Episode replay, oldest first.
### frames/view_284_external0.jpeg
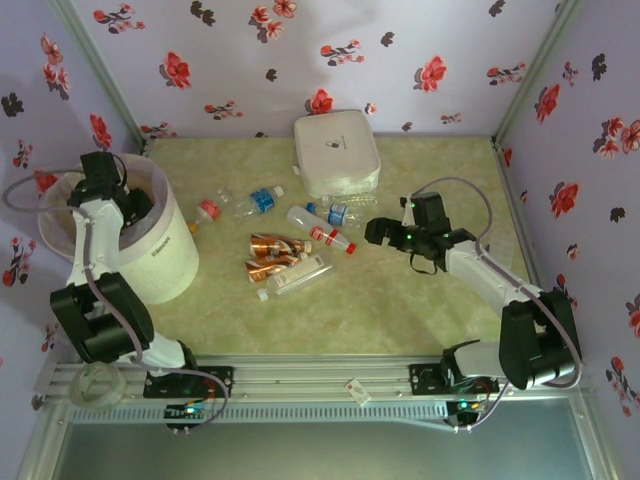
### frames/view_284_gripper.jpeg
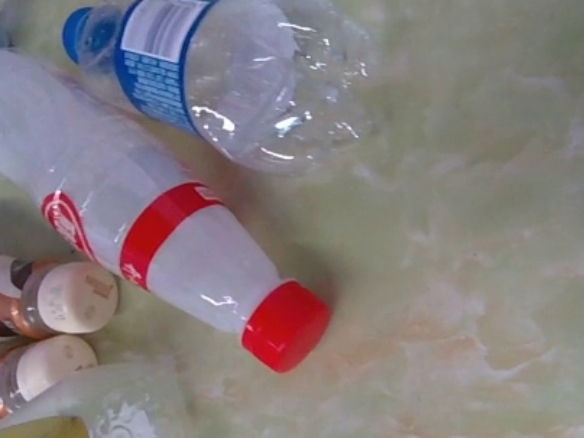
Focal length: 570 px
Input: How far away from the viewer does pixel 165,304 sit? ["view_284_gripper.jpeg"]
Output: 26.6 cm
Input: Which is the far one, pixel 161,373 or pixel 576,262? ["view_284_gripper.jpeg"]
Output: pixel 161,373
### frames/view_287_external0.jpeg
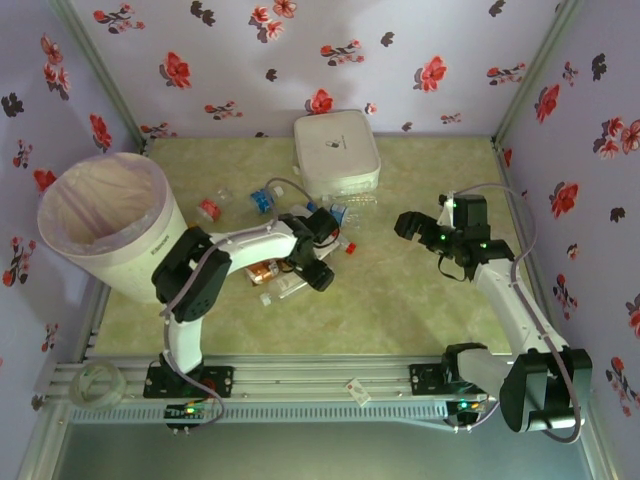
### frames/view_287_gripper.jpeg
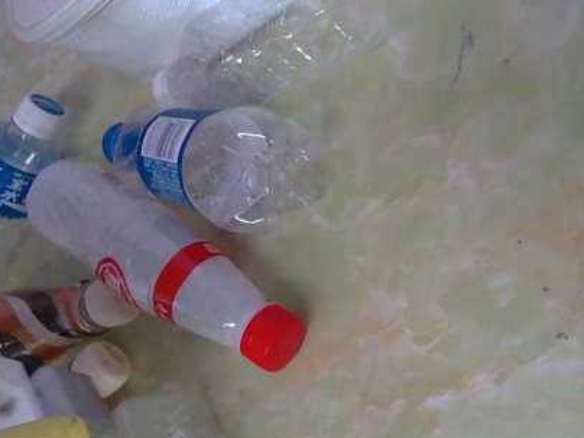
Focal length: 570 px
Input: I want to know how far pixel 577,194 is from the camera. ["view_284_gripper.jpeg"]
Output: 16.9 cm
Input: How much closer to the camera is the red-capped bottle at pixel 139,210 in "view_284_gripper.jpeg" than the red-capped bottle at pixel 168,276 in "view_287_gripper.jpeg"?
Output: 8.2 cm
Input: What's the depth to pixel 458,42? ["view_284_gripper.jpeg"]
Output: 19.8 cm
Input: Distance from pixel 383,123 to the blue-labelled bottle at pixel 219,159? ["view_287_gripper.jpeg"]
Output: 8.3 cm
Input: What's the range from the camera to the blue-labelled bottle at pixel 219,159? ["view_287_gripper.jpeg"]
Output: 27.7 cm
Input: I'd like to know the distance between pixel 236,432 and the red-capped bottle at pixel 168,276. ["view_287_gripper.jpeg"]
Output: 9.4 cm
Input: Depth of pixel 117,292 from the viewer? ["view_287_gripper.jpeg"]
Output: 32.6 cm
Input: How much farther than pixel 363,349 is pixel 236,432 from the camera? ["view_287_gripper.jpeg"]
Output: 4.4 cm
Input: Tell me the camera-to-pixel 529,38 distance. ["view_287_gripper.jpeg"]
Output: 23.8 cm
